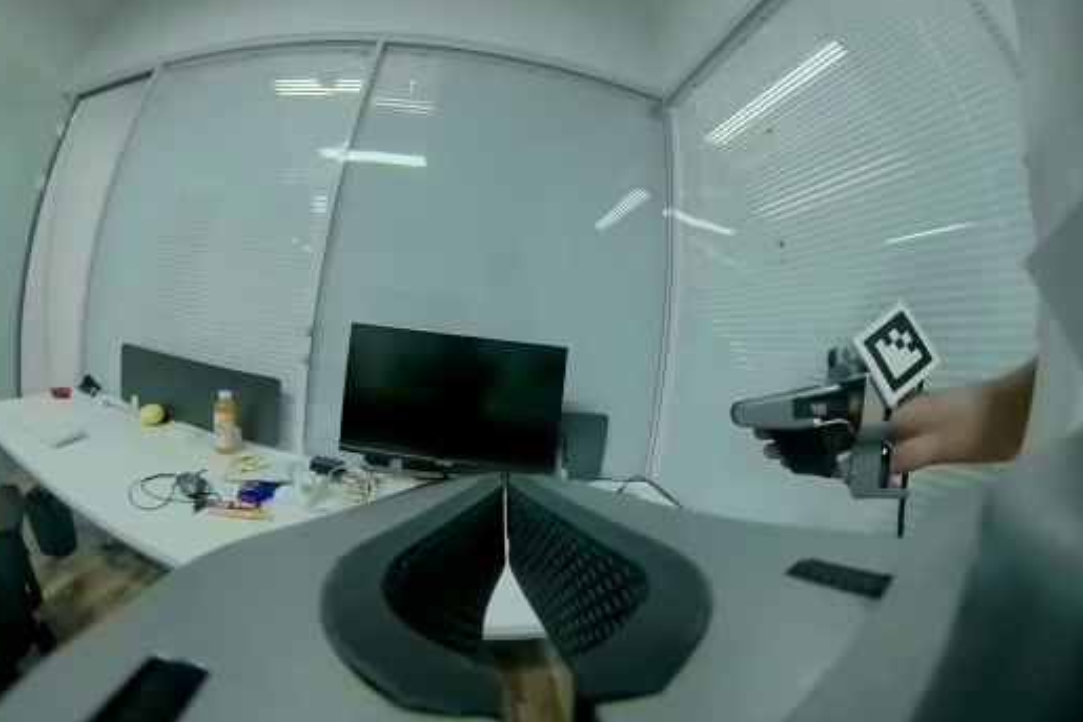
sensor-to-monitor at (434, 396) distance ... 83.8 centimetres
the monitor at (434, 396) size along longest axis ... 60.1 centimetres
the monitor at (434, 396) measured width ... 35.2 centimetres
